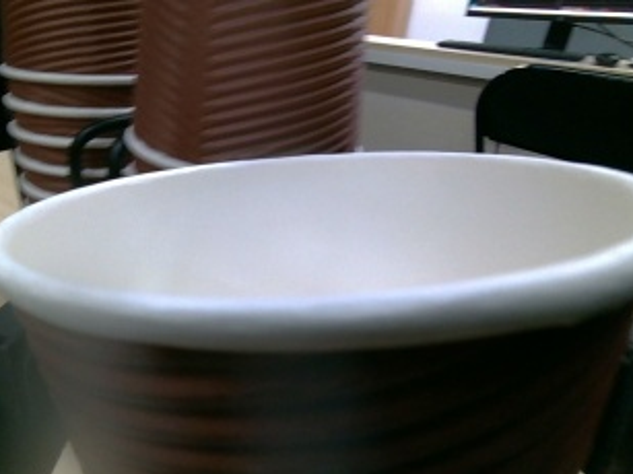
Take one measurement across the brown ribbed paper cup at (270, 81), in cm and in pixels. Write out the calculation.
Real size ≈ 7.2 cm
Edge pixels: (139, 81), (359, 81)
Size in pixels = 359 - 139 = 220 px
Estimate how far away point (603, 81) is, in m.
0.778
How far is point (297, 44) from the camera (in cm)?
12.8
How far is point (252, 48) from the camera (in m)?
0.126
